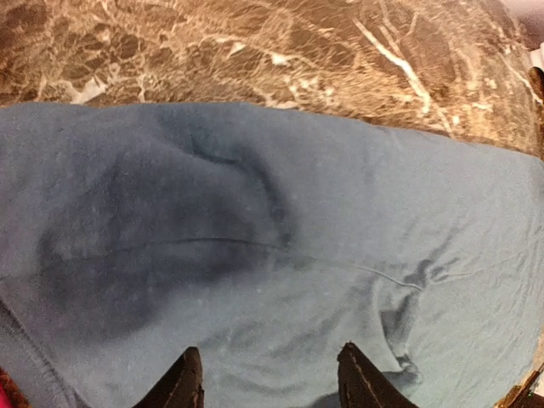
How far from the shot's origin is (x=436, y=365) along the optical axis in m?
0.197

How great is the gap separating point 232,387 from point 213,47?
0.574ft

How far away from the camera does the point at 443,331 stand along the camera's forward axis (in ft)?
0.638

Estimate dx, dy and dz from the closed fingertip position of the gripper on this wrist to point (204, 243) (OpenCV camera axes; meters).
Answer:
(-0.029, -0.037, 0.033)

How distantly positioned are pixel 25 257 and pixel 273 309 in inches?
4.82

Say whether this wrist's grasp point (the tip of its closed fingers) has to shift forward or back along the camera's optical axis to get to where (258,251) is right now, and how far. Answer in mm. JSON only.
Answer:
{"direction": "forward", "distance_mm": 43}

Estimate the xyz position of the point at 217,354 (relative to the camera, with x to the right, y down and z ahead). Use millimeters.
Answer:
(-24, 75, 132)

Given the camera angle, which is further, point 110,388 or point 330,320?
point 330,320

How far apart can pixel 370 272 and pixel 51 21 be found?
221 millimetres

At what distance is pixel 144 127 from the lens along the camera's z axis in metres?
0.114

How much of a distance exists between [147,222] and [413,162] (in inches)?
6.21

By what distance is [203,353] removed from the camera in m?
0.130

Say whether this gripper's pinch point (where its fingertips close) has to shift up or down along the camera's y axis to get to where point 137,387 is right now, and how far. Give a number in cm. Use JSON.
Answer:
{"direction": "down", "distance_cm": 3.7}

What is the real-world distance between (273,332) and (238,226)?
61 millimetres

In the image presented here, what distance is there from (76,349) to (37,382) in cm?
3.7

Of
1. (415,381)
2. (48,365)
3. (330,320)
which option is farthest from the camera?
(415,381)

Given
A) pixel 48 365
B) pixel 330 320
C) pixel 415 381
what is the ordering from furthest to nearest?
pixel 415 381 → pixel 330 320 → pixel 48 365

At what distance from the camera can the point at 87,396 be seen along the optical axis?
10.7cm

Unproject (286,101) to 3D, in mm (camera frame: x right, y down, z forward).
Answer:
(11, -52, 140)

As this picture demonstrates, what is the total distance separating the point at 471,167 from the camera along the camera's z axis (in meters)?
0.195

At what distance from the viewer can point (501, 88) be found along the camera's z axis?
0.232 meters

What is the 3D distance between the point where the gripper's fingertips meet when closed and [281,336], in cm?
5.5

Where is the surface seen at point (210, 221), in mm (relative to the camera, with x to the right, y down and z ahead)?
(-24, 7, 126)

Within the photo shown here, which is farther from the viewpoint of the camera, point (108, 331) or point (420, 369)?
point (420, 369)

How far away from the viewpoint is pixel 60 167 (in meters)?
0.101

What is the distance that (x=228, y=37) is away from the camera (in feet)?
0.420

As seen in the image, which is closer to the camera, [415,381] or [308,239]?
[308,239]
